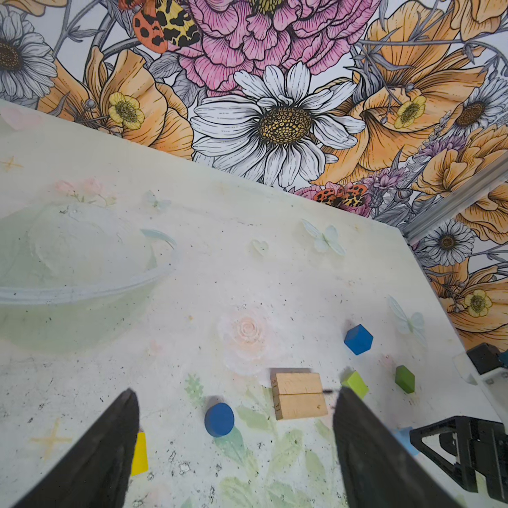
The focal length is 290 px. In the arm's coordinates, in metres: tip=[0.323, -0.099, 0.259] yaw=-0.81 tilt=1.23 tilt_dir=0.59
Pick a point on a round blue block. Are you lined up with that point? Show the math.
Round blue block: at (219, 420)
Where the gripper would land if lowered straight down: (115, 477)
Error right in the image ≈ 0.093 m
Error up in the image ≈ 0.047 m
Image right, in the arm's axes = (cos(yaw), sin(yaw)) = (cos(-0.81), sin(-0.81)) = (0.689, -0.724)
Image up, in the arm's axes = (-sin(yaw), cos(yaw)) = (0.724, 0.689)
Move = error right · image right + error up · image up = 0.093 · (0.689, -0.724) + 0.047 · (0.724, 0.689) = (0.098, -0.035) m
Goal = tip + move = (0.323, -0.099) + (0.098, -0.035) = (0.421, -0.134) m
Distance to move = √(0.098² + (-0.035)²) = 0.104 m
Lined up (within 0.02 m)? 0.104 ≥ 0.02, so no
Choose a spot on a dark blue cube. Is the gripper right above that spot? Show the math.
Dark blue cube: at (357, 339)
Where the gripper would land if lowered straight down: (115, 477)
Error right in the image ≈ 0.332 m
Error up in the image ≈ 0.174 m
Image right, in the arm's axes = (cos(yaw), sin(yaw)) = (cos(-0.81), sin(-0.81)) = (0.689, -0.724)
Image up, in the arm's axes = (-sin(yaw), cos(yaw)) = (0.724, 0.689)
Move = error right · image right + error up · image up = 0.332 · (0.689, -0.724) + 0.174 · (0.724, 0.689) = (0.355, -0.120) m
Goal = tip + move = (0.323, -0.099) + (0.355, -0.120) = (0.678, -0.219) m
Distance to move = √(0.355² + (-0.120)²) = 0.375 m
Lined up (within 0.02 m)? 0.375 ≥ 0.02, so no
